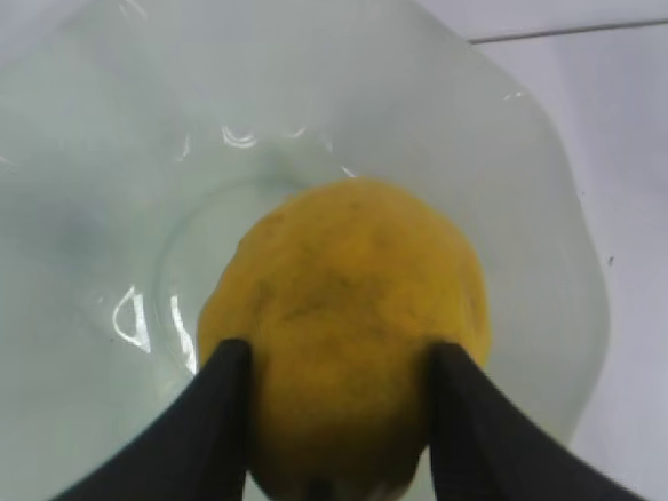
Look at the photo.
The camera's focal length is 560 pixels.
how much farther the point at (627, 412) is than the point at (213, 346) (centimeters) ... 10.6
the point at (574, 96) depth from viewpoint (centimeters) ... 24.9
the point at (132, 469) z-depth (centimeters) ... 7.4
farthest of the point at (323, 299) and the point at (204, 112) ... point at (204, 112)
